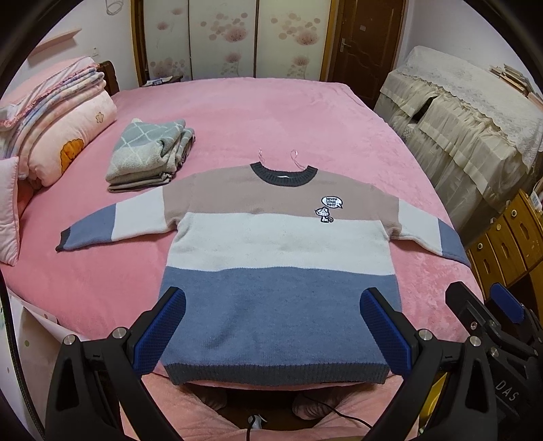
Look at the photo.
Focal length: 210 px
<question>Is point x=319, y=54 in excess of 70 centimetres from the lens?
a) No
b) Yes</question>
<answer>b</answer>
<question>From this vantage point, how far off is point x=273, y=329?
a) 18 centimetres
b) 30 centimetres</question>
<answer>b</answer>
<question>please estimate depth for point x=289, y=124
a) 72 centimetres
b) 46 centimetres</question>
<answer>a</answer>
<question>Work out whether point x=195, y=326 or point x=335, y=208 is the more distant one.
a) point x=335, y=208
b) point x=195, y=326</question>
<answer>a</answer>
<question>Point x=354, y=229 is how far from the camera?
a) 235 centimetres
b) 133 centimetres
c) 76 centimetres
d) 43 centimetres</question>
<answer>d</answer>
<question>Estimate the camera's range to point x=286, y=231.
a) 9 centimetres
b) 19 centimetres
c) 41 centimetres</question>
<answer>c</answer>
